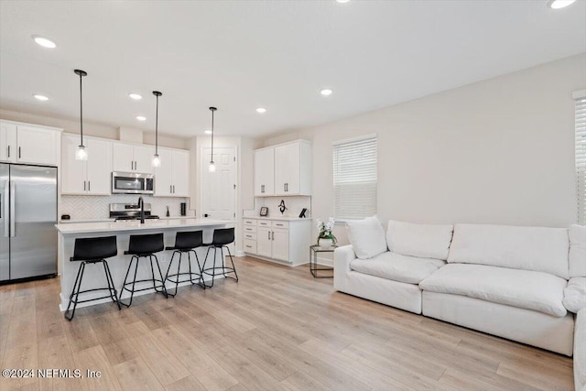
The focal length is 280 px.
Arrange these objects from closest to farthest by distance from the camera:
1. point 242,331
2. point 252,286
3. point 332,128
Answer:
1. point 242,331
2. point 252,286
3. point 332,128

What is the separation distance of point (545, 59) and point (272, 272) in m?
4.55

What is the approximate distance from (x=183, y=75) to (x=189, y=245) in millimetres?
2202

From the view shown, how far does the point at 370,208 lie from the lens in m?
4.63

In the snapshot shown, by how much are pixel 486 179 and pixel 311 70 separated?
252 cm

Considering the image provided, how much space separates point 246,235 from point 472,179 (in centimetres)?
438

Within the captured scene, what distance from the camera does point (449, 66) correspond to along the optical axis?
3.11m

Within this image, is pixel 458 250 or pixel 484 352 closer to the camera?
pixel 484 352

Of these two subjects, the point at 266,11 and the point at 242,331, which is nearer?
the point at 266,11

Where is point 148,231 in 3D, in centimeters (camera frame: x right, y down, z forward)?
(-200, 50, 385)

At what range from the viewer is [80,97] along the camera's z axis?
3977 millimetres

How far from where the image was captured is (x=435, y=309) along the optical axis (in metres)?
2.86

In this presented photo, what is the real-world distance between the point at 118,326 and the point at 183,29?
2866mm

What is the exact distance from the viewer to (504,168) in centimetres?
330

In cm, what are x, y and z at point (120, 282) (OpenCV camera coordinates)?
(-220, 111, 354)

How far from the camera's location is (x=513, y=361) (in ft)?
6.99

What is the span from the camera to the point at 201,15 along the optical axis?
7.39 ft

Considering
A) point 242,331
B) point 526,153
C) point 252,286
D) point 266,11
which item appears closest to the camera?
point 266,11

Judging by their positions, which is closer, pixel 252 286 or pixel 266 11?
pixel 266 11

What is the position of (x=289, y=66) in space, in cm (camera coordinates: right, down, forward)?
(-4, -145, 311)

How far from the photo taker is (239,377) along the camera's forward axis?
1.95 m

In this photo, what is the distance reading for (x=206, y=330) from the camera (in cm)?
267

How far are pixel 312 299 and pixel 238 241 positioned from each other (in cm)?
314
